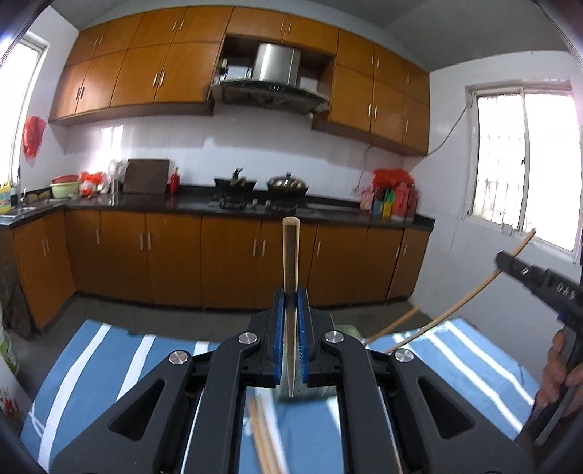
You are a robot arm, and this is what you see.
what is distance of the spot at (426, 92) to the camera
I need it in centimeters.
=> about 164.8cm
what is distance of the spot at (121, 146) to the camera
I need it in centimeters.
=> about 146.5cm
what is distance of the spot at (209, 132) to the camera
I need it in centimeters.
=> about 166.4cm
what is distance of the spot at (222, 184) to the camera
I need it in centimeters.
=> about 148.6cm
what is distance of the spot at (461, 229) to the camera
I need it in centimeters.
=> about 149.5cm
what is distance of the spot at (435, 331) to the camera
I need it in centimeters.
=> about 57.6cm
